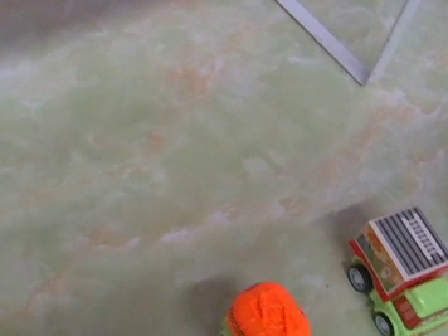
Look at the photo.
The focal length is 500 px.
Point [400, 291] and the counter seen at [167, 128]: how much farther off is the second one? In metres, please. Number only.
0.06

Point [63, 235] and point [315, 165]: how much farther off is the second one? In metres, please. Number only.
0.04

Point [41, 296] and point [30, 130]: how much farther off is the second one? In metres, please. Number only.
0.05

